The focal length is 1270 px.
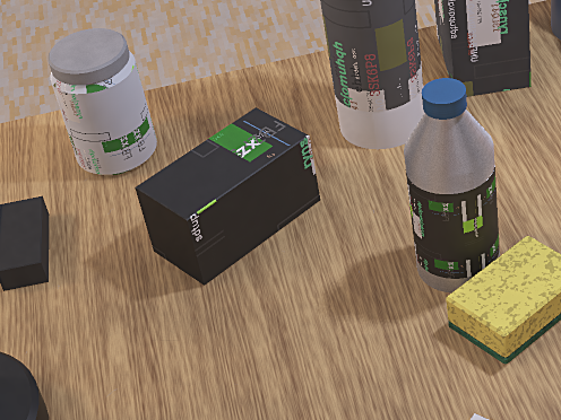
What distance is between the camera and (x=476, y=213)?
34.93 inches

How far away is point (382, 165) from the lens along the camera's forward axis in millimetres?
1060

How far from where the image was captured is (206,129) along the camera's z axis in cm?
113.6

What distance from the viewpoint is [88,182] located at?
110.3cm

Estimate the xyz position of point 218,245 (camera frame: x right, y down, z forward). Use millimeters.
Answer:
(-47, 27, 973)

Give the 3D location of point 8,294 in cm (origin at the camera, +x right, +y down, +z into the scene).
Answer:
(-21.3, 6.6, 100.9)

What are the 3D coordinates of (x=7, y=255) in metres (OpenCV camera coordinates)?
(-0.214, 0.036, 1.010)

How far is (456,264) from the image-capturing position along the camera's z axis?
914 millimetres

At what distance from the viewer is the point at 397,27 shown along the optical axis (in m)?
1.005

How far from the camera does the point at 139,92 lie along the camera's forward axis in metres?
1.076

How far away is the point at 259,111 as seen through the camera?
1027 mm

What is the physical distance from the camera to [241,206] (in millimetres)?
973
